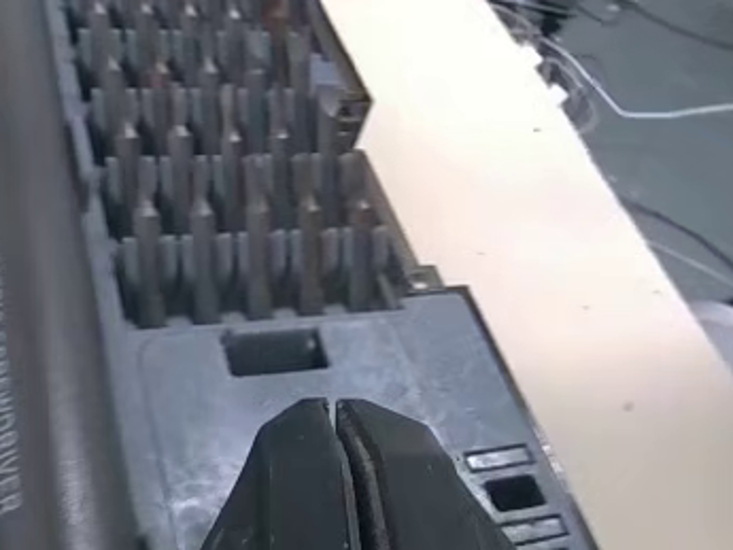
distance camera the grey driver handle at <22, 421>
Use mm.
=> Its depth is about 92 millimeters.
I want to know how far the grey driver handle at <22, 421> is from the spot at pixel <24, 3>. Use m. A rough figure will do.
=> I'd say 0.09 meters.
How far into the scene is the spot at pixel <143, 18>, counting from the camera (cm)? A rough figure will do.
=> Roughly 16 centimeters from the viewpoint.
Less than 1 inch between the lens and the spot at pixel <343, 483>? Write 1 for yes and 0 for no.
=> 0
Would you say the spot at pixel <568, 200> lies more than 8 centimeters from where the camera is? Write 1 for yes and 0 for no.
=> 1
